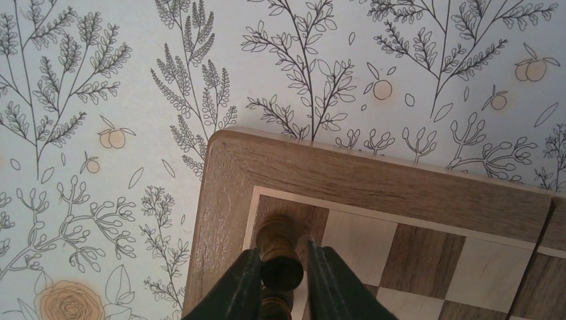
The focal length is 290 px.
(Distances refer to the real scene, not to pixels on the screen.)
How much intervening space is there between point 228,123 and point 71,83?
0.264 feet

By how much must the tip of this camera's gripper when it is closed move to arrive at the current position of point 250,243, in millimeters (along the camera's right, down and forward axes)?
(-17, 1, 30)

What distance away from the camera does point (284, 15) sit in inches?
5.13

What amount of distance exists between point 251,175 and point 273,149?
14mm

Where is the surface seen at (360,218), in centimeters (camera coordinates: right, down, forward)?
(3.2, 2.4, 12.1)

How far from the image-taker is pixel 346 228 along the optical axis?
0.122 metres

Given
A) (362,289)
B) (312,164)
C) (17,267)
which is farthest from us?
(17,267)

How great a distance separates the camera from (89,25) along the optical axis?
134 millimetres

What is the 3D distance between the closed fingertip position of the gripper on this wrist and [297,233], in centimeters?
2.7

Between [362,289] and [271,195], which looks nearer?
[362,289]

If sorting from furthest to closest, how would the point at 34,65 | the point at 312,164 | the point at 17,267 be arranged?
the point at 17,267 > the point at 34,65 > the point at 312,164

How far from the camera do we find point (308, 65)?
13.4cm

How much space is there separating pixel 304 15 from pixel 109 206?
138 mm

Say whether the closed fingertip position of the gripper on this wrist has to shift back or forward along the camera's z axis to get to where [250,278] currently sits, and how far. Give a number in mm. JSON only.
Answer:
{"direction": "back", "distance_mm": 23}

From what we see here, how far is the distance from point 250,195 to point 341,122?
0.184ft

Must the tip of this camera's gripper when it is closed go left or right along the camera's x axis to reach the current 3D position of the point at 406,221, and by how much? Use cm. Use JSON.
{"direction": "right", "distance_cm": 5.0}

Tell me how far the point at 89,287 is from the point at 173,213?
69 millimetres

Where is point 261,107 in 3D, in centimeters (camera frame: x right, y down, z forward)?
(-1.1, -2.6, 13.8)

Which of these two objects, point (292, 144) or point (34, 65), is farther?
point (34, 65)

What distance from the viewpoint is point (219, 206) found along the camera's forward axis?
12.3 cm

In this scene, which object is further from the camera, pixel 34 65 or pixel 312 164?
pixel 34 65

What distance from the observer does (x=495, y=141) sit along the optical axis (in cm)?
13.7

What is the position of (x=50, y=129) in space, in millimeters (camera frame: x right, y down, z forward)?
(-119, -17, 145)

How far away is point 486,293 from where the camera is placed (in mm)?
124

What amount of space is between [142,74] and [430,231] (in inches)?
5.90

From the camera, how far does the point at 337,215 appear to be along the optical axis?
0.397 feet

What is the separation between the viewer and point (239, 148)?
11.8 cm
